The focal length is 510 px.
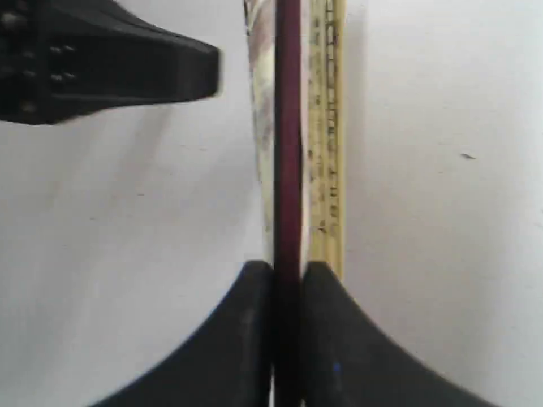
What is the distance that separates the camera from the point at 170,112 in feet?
1.206

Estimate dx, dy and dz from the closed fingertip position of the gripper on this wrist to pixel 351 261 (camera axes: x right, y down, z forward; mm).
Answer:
(34, 4, 121)

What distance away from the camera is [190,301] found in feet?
0.996

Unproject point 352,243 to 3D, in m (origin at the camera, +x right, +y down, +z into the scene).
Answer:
(0.039, 0.019, 0.245)

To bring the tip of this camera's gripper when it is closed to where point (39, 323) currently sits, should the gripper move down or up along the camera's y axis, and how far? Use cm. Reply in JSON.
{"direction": "down", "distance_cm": 6.8}

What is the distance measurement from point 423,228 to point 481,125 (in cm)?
5.3

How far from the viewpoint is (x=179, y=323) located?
0.305 metres

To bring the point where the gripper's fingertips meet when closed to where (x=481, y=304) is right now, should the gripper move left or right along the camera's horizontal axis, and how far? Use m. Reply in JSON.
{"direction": "right", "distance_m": 0.079}

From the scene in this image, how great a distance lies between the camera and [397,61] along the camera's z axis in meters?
0.261

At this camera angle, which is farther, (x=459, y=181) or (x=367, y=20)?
(x=367, y=20)

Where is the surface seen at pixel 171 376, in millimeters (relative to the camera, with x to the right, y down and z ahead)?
(-13, 23, 70)

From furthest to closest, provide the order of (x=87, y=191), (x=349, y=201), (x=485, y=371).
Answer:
(x=87, y=191) > (x=349, y=201) > (x=485, y=371)

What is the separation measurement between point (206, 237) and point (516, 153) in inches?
6.96

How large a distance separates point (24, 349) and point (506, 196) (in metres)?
0.366

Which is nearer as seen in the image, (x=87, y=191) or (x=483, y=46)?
(x=483, y=46)

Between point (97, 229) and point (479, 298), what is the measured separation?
28.2 centimetres

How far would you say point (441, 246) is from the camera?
220 millimetres

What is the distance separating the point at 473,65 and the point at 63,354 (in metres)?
0.327

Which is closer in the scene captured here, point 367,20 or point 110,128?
point 367,20

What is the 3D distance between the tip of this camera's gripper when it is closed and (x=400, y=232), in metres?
0.124

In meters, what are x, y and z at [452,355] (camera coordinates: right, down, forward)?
(0.071, 0.060, 0.204)

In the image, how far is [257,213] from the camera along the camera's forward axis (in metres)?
0.288

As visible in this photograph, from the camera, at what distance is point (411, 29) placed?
0.260m

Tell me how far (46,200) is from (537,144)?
0.389 meters

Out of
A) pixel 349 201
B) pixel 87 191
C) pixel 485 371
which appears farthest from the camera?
pixel 87 191

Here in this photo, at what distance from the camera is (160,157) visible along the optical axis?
1.184 ft

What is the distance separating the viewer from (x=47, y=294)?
0.408 meters
